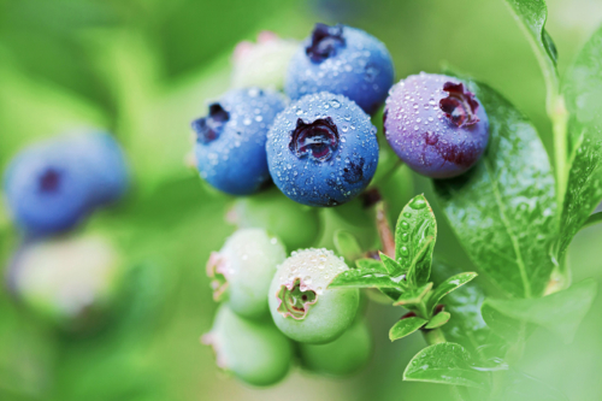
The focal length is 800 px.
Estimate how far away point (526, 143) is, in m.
0.109
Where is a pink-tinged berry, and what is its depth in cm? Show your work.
Position in the image: (436, 125)
Opposite edges: (395, 86), (474, 163)
Size in the image = sqrt((474 - 395)**2 + (163 - 86)**2) = 110 px
Physical size ~ 1.4 cm
Distance = focal length * physical size / size in the image = 800 * 1.4 / 110 = 10.2 cm
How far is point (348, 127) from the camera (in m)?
0.100
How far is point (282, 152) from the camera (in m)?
0.100
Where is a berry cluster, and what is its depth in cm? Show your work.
Position in the image: (314, 176)
Opposite edges: (249, 382), (369, 35)
Size in the image = sqrt((369 - 249)**2 + (382 - 35)**2) = 367 px
Physical size ~ 4.9 cm
Distance = focal length * physical size / size in the image = 800 * 4.9 / 367 = 10.7 cm
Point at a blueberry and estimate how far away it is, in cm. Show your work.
Position in the image: (322, 149)
Opposite edges: (297, 201), (346, 98)
Size in the image = sqrt((346 - 297)**2 + (201 - 98)**2) = 114 px
Physical size ~ 1.4 cm
Distance = focal length * physical size / size in the image = 800 * 1.4 / 114 = 9.8 cm
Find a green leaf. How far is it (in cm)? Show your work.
Position in the image: (505, 202)
Opposite edges: (495, 92), (514, 294)
Size in the image = sqrt((514 - 495)**2 + (294 - 92)**2) = 203 px
Physical size ~ 2.7 cm
Distance = focal length * physical size / size in the image = 800 * 2.7 / 203 = 10.6 cm
